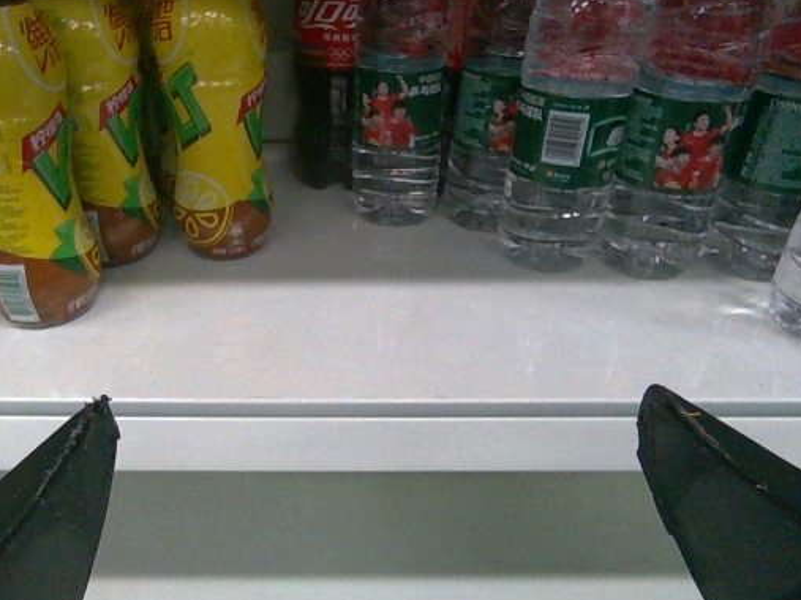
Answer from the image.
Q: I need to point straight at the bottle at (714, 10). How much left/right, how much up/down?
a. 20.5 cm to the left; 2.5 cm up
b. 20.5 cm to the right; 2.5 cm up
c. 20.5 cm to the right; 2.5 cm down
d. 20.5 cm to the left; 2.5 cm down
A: b.
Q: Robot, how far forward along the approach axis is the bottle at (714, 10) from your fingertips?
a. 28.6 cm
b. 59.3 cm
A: a.
